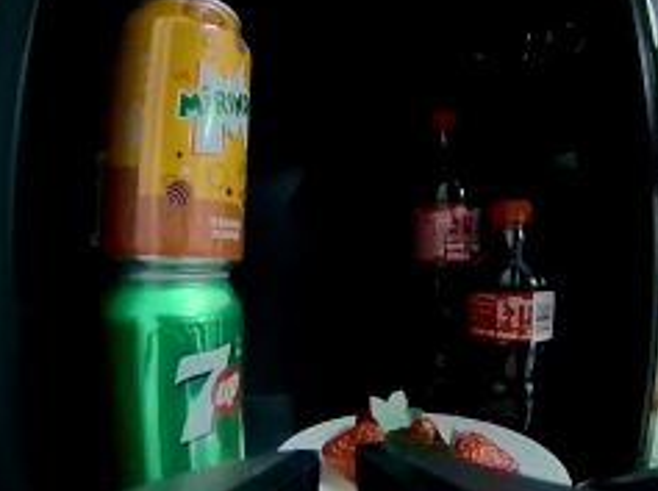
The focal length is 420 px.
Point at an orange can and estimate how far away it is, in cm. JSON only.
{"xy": [176, 142], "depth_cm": 14.2}
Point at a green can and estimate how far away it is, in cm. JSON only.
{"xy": [170, 317], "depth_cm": 14.3}
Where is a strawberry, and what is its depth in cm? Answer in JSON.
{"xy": [342, 445], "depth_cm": 20.0}
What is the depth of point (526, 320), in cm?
24.2
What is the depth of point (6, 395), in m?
0.09
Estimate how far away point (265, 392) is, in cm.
32.9
